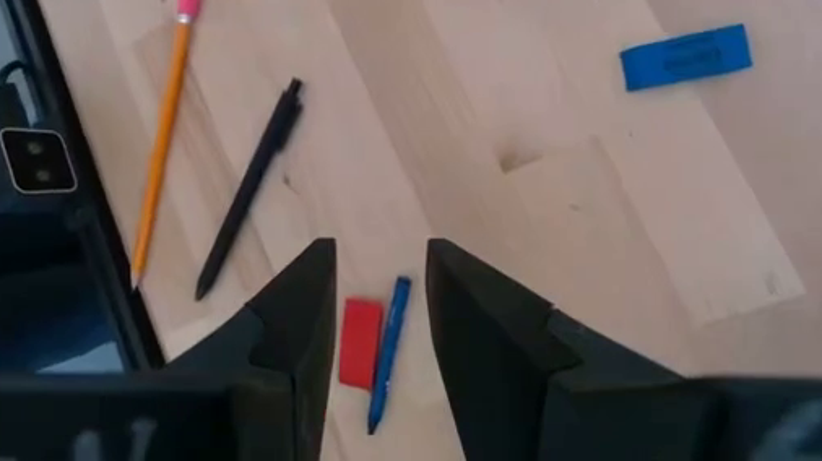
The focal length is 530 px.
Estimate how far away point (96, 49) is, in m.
0.354
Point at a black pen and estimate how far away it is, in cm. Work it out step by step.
Position in the image: (286, 109)
Opposite edges: (195, 294), (301, 82)
Size in the image = sqrt((301 - 195)^2 + (294 - 82)^2) = 237 px
Real size ≈ 14.3 cm
Depth = focal length * real size / size in the image = 530 * 14.3 / 237 = 32.0 cm
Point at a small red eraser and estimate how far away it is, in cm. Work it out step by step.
Position in the image: (363, 312)
Opposite edges: (355, 385), (364, 300)
Size in the image = sqrt((364 - 355)^2 + (385 - 300)^2) = 85 px
Real size ≈ 4.7 cm
Depth = focal length * real size / size in the image = 530 * 4.7 / 85 = 29.3 cm
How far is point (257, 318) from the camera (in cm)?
6.9
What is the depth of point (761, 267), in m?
0.232
